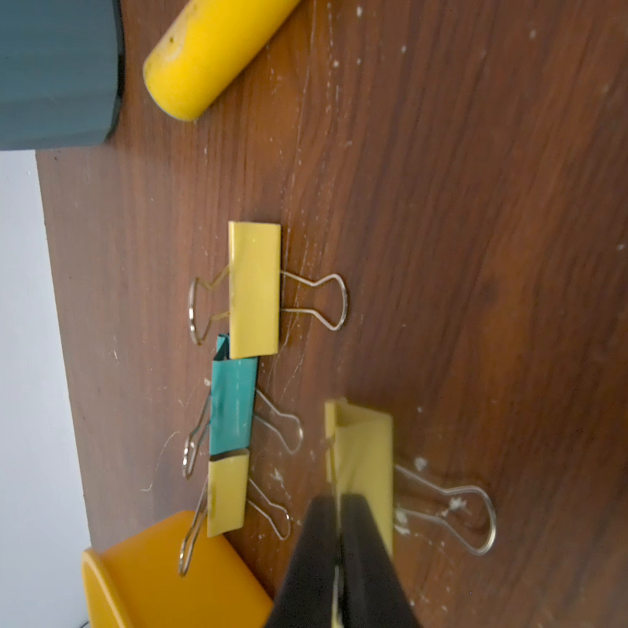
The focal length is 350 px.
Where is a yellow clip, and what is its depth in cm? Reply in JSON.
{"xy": [367, 451], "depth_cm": 12.1}
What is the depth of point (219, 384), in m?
0.164
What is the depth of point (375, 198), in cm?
11.3
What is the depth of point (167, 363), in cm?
24.8
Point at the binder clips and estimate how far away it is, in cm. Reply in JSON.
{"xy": [254, 288], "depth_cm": 14.1}
